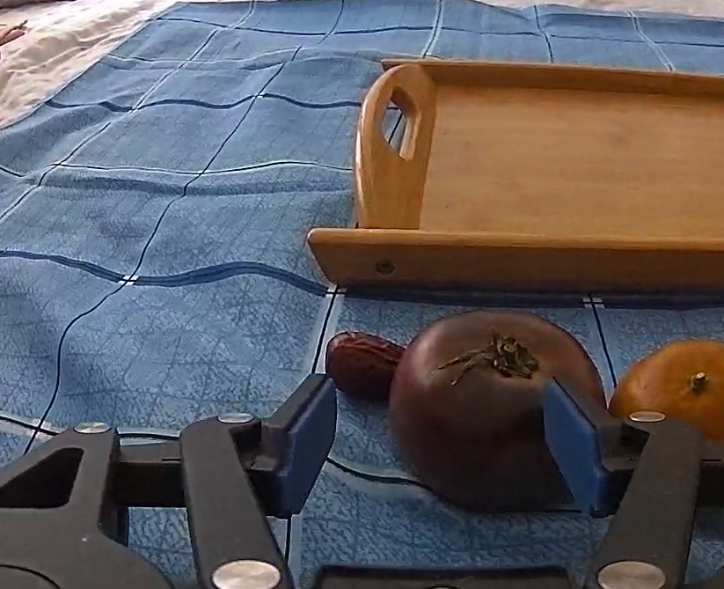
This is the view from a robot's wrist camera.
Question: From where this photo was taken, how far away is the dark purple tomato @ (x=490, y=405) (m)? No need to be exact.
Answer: 0.17

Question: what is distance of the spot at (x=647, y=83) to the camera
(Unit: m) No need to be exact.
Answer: 0.43

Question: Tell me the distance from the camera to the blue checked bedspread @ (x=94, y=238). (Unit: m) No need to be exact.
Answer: 0.33

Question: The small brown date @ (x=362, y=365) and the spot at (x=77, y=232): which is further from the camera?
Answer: spot at (x=77, y=232)

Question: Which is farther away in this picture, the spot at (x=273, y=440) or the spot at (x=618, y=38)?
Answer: spot at (x=618, y=38)

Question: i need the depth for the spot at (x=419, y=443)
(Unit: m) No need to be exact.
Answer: 0.18

